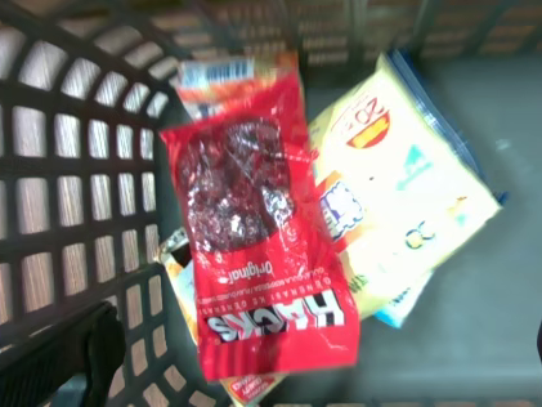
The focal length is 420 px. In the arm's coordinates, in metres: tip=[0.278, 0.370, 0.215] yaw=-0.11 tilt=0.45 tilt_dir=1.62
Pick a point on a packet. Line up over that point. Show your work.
Packet: at (277, 322)
Going straight down, the gripper lands at: (349, 231)
Offset right in the image ≈ -0.039 m
Offset up in the image ≈ -0.049 m
Image right, in the arm's axes = (cos(yaw), sin(yaw)) = (cos(-0.11), sin(-0.11)) = (0.994, -0.110)
Image up, in the arm's axes = (-sin(yaw), cos(yaw)) = (0.110, 0.994)
Move = offset right · image right + offset up · image up = -0.039 · (0.994, -0.110) + (-0.049) · (0.110, 0.994) = (-0.044, -0.044) m
Target = tip + move = (0.278, 0.370) + (-0.044, -0.044) = (0.234, 0.326) m
Distance to move = √((-0.044)² + (-0.044)²) = 0.062 m
Lined up before moving (within 0.02 m)? 0.062 ≥ 0.02, so no
